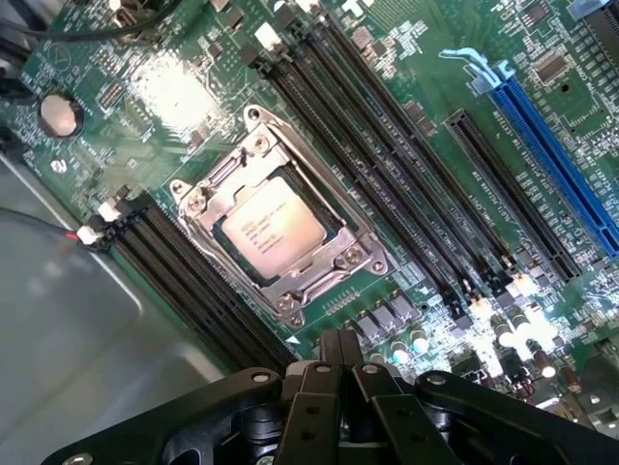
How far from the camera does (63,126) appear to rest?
0.20 meters

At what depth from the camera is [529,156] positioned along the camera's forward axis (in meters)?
0.17

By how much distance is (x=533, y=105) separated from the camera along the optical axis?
15.1 centimetres

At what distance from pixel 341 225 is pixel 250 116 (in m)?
0.07

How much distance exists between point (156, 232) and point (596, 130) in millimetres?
214

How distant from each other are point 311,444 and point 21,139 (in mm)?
230

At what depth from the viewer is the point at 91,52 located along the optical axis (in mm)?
185

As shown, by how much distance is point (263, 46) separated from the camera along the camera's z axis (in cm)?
15.3

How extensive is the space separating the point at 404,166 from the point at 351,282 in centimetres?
6.6

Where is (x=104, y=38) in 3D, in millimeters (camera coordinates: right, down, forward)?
(-87, -84, 160)

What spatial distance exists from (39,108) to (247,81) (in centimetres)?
11.3

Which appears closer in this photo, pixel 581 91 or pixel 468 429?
pixel 468 429

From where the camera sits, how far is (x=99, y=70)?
0.19m

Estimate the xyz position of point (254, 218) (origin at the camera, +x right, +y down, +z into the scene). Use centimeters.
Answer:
(-2.7, -0.9, 18.9)

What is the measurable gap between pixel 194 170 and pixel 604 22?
0.597ft

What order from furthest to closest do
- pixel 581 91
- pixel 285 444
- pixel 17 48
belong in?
pixel 17 48 > pixel 581 91 > pixel 285 444

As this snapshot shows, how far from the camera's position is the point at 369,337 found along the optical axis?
20.7 centimetres

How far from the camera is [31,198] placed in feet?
0.68

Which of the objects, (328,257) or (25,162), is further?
(25,162)

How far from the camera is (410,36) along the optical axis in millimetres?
158

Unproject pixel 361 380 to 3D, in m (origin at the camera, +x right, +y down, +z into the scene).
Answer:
(0.014, 0.039, 0.102)

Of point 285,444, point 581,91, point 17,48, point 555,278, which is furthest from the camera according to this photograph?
point 17,48
